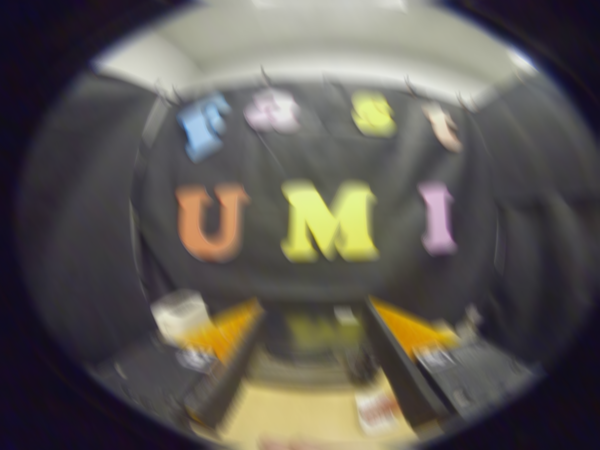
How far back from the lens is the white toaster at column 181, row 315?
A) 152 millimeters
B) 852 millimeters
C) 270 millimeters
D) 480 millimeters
D
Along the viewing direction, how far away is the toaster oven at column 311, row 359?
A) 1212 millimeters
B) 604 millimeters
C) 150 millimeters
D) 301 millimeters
D
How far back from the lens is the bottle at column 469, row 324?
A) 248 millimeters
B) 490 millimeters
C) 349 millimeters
C
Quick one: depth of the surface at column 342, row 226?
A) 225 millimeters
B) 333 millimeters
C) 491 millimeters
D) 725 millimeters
D
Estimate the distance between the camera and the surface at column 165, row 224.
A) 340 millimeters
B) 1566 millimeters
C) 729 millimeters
C
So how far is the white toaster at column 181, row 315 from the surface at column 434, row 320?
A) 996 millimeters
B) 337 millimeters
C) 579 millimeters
A
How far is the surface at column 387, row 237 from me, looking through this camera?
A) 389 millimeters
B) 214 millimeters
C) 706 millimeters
C
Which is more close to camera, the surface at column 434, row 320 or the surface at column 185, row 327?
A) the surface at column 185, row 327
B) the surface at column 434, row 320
A
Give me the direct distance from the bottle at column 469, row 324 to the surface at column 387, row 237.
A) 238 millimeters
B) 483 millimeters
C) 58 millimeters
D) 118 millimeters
B
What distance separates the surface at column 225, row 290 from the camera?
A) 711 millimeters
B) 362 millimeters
A
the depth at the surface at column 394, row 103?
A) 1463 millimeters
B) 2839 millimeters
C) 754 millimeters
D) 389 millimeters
C
